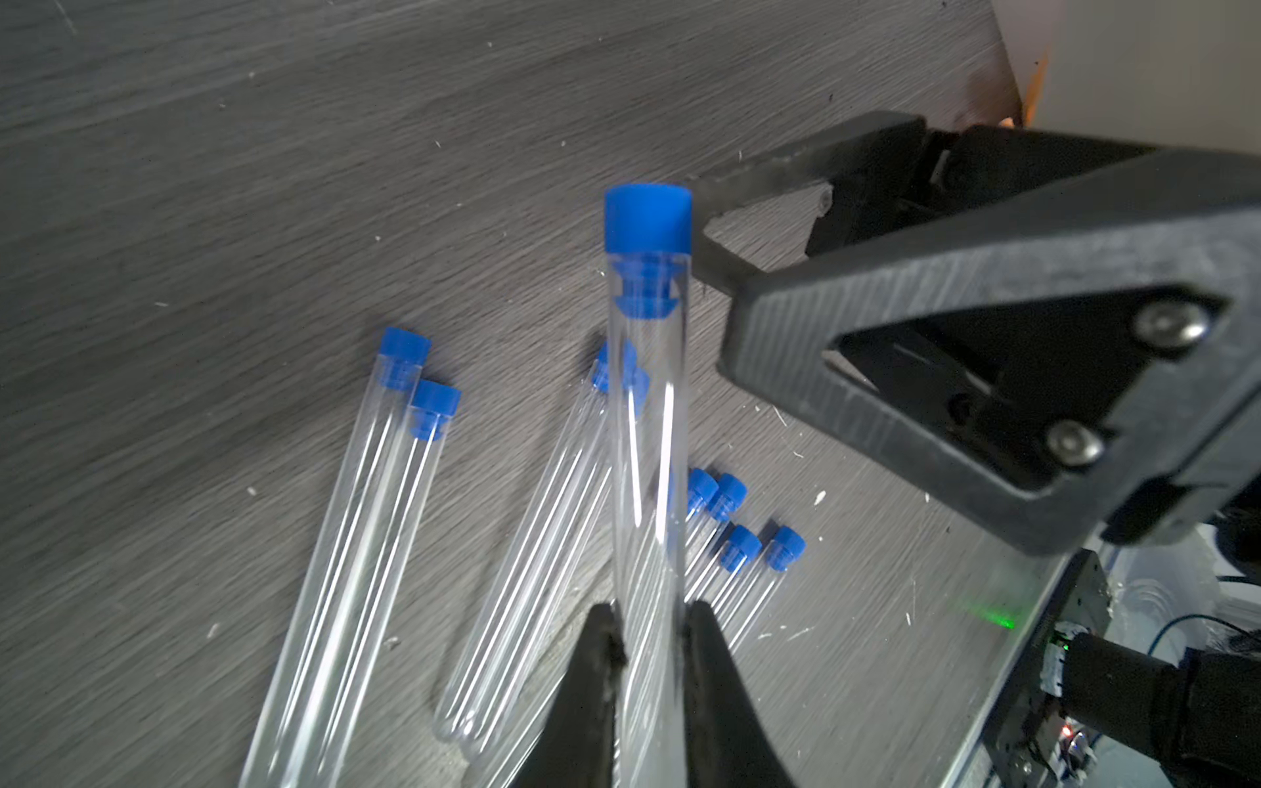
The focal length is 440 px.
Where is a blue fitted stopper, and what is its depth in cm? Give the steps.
Position in the image: (435, 400)
Edge pixels: (424, 439), (440, 384)
Span in pixels = √((440 − 424)² + (439 − 384)²) = 57 px
Real span ≈ 2.1 cm
Depth = focal length × real span / span in pixels = 440 × 2.1 / 57 = 16.2 cm
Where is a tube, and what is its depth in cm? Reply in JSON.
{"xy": [330, 649], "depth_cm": 15.8}
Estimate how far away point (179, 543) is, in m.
0.142
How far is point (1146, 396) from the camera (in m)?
0.062
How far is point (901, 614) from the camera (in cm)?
29.5
